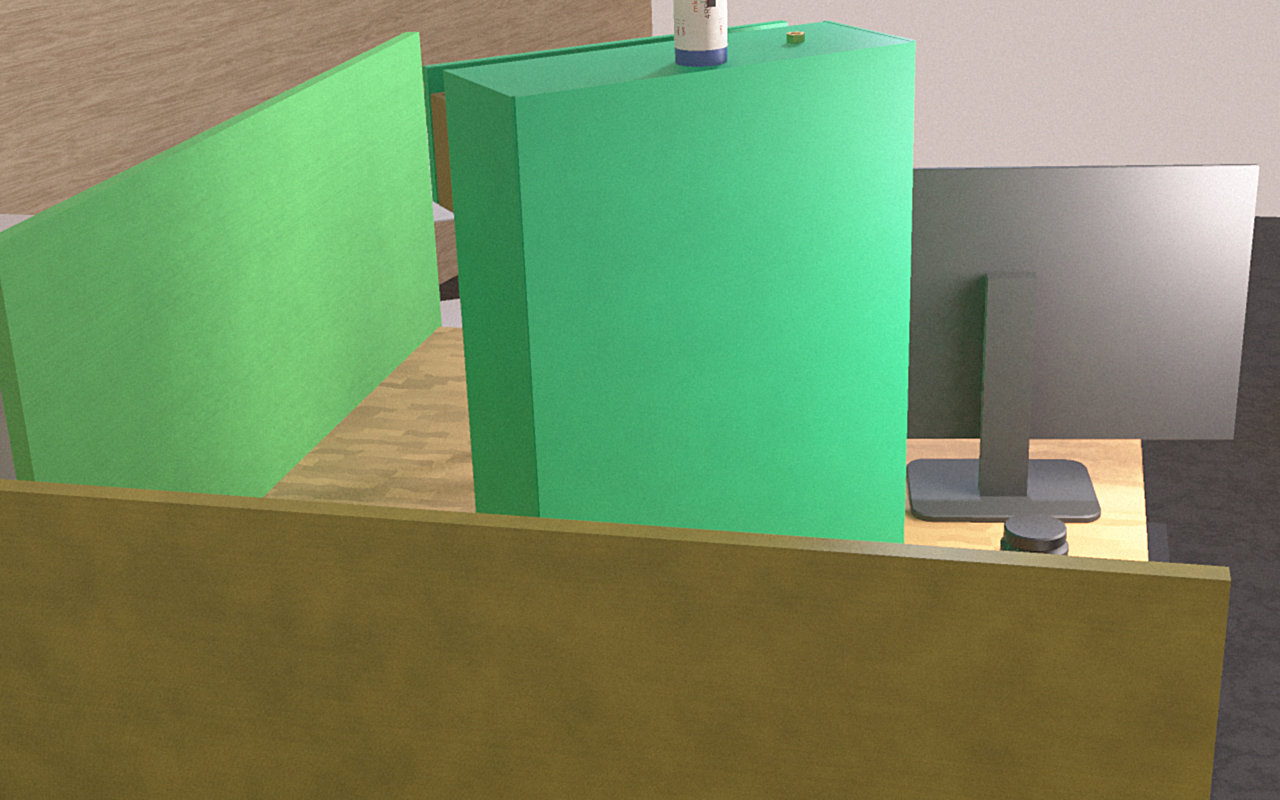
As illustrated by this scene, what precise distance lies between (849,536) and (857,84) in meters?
0.477

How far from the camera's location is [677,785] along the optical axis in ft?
4.342

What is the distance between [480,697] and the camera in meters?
1.336

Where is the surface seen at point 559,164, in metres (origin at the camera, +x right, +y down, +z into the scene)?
(-0.071, -0.208, 1.575)

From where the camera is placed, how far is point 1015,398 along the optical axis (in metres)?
2.064

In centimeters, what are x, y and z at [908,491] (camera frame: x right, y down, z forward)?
(32.4, 11.0, 214.5)

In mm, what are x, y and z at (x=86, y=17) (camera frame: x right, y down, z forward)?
(-1273, -879, 4093)

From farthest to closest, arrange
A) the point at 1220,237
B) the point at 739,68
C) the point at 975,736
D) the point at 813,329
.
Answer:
the point at 1220,237 > the point at 813,329 > the point at 739,68 > the point at 975,736

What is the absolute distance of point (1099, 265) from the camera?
6.642 ft

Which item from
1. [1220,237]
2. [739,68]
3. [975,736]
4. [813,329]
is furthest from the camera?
[1220,237]

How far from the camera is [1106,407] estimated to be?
2.086m

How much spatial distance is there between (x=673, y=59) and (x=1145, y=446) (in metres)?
2.822

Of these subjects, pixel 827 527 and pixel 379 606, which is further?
pixel 827 527

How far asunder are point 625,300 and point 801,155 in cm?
22.3

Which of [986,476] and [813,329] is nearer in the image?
[813,329]

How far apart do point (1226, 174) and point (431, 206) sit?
4.047ft

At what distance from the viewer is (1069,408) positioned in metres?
2.090

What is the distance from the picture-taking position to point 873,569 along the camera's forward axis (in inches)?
48.10

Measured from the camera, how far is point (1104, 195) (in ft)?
6.544

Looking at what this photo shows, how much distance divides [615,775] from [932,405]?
2.940 feet

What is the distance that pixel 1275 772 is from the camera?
2.929 metres

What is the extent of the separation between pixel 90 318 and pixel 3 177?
2343 millimetres

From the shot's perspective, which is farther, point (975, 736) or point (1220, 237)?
point (1220, 237)
